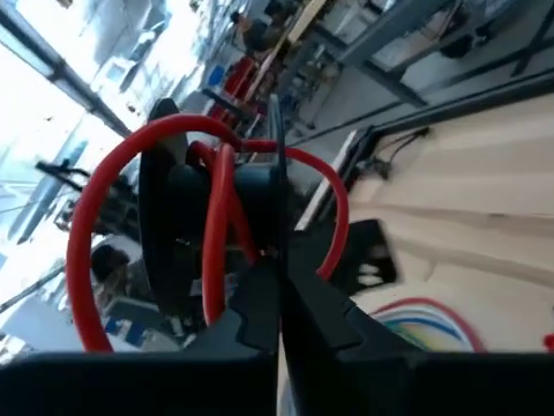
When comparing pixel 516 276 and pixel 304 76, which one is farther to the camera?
pixel 304 76

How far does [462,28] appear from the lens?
155.6cm

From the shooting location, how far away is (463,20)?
1.559m

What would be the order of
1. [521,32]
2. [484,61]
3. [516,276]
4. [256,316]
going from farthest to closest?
[484,61], [521,32], [516,276], [256,316]

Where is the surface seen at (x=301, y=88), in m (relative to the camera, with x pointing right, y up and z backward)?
(0.322, 1.592, -5.002)

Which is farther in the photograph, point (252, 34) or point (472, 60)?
point (252, 34)

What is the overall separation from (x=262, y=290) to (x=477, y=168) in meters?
0.434

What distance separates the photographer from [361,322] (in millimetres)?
67

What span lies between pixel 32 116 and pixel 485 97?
4.325 m

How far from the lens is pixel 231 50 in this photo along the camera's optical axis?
5121mm

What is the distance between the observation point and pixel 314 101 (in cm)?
500.4

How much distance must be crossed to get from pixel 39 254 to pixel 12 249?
379 mm

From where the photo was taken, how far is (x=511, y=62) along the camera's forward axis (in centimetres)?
189.4

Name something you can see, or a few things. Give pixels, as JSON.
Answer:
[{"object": "red wire", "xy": [214, 220]}]

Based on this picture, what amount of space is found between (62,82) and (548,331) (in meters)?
3.427

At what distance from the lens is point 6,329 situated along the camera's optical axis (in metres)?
4.302

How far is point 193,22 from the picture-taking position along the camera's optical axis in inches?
195.65

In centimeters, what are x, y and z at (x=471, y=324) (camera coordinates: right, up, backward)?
(16.7, -10.0, -33.6)
